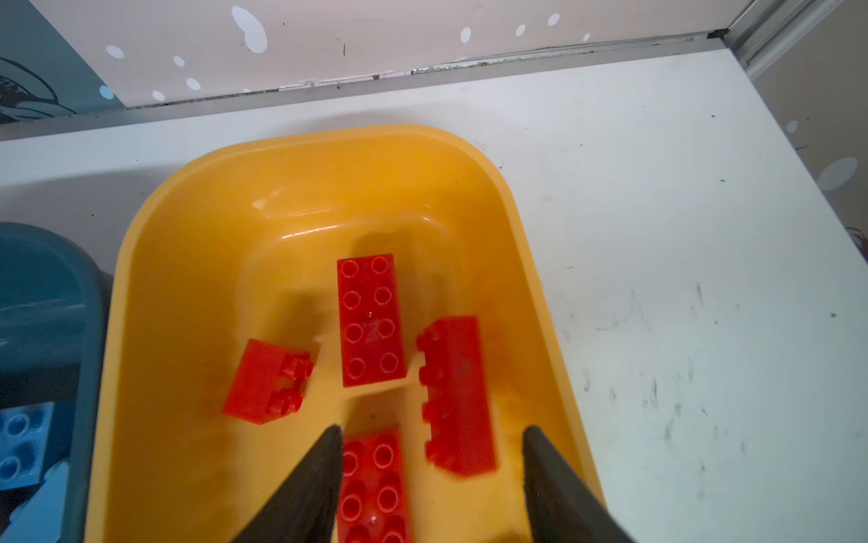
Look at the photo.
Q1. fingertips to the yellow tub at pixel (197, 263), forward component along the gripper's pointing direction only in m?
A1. Roughly 0.071 meters ahead of the tips.

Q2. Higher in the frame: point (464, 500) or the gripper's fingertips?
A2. The gripper's fingertips are higher in the frame.

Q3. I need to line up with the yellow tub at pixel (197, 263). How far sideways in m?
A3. Maybe 0.112 meters left.

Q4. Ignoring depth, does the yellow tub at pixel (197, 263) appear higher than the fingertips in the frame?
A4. Yes.

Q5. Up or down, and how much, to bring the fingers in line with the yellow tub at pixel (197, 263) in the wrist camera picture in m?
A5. 0.023 meters up relative to the gripper axis.

